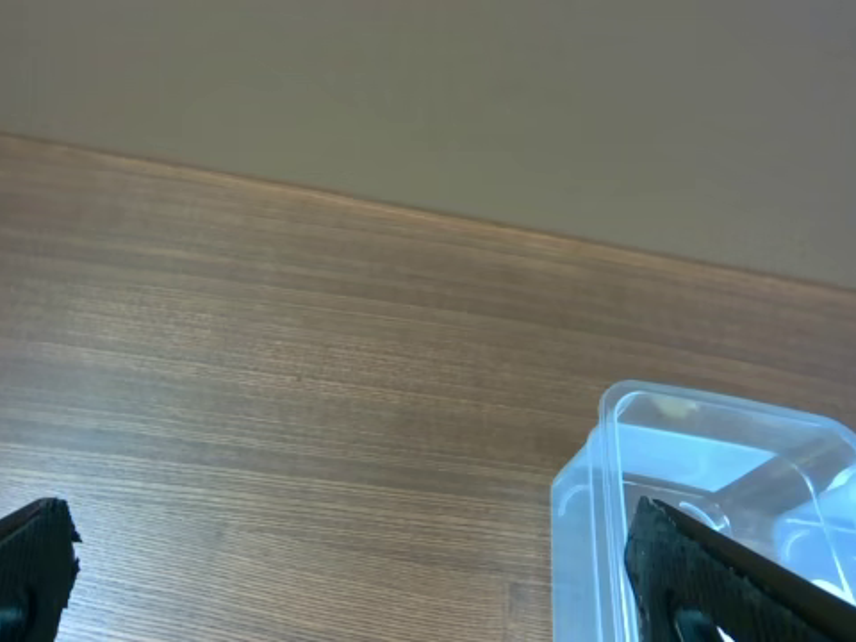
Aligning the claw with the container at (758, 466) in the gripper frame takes 22.8 cm right and 14.2 cm down.
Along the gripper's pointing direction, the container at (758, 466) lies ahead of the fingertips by 18.4 cm.
